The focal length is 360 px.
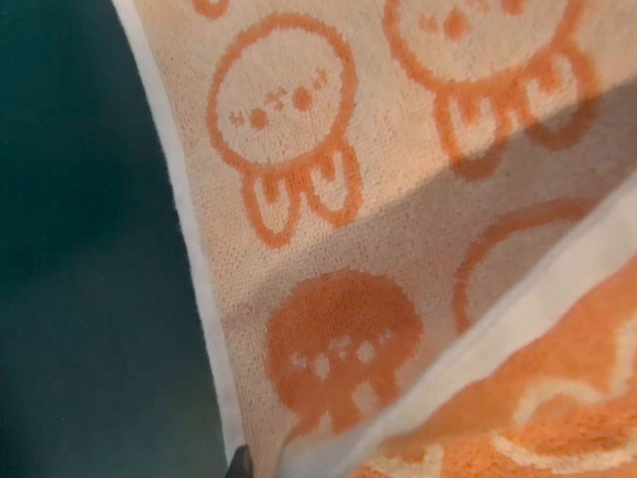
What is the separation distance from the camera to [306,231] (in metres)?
0.113

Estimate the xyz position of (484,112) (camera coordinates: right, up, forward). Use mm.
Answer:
(43, 32, 105)

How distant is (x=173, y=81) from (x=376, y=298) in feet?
0.308

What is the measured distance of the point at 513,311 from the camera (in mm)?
108

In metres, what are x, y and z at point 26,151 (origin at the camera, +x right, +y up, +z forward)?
(-0.120, 0.034, 0.133)

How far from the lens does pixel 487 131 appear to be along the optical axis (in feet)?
0.345

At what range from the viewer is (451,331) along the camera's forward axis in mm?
110

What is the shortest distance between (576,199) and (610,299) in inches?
1.03

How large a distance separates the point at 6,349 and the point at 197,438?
3.75 inches

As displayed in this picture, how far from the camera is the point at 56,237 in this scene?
0.133 m

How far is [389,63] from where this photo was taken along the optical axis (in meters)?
0.107

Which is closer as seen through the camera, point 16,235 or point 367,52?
point 367,52

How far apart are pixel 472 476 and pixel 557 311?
0.167 ft

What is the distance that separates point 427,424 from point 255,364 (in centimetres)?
5.5

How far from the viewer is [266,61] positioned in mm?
112

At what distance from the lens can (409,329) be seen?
112 mm

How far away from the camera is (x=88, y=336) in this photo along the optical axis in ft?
0.435

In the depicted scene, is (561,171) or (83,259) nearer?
(561,171)

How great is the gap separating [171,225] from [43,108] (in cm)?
7.1

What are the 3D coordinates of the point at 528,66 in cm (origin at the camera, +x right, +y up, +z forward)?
(5.3, 4.1, 10.3)
